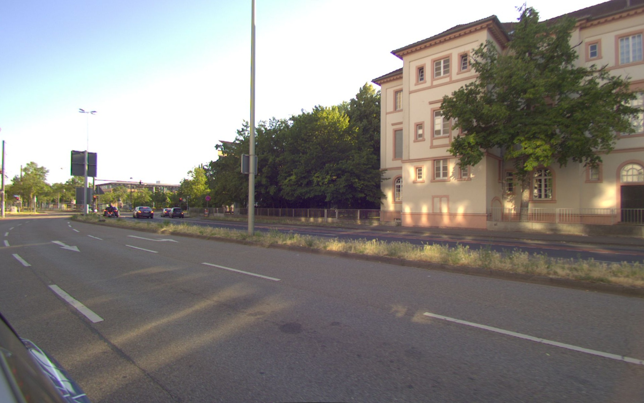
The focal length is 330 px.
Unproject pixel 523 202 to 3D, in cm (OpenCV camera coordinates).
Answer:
(1261, 9, 2046)

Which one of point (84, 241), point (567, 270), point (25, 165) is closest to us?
point (567, 270)

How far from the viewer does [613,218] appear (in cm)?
1992

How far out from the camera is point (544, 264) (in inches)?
268

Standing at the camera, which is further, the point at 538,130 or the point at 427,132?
the point at 427,132

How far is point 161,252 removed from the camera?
11.0m

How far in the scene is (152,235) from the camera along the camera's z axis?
17449mm

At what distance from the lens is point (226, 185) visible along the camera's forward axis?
4096 cm

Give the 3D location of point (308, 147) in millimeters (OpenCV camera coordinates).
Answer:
(-792, -4608, 30000)

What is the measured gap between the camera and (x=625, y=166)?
19.7m

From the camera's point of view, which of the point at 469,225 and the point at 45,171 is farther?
the point at 45,171

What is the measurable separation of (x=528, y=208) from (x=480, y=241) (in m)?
7.49

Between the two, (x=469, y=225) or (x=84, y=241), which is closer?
(x=84, y=241)

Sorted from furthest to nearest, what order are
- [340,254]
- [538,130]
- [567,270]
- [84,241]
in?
1. [538,130]
2. [84,241]
3. [340,254]
4. [567,270]

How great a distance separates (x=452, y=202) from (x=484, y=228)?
2.55 metres

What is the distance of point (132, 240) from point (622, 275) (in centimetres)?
1637

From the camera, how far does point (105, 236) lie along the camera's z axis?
17099 mm

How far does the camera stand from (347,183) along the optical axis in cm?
2865

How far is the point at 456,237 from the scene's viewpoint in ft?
62.7

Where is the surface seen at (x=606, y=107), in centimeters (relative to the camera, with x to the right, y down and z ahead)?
(1317, -412, 1524)

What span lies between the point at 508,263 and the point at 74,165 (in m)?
43.2

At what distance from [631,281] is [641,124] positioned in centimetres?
2031

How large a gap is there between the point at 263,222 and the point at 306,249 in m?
24.0
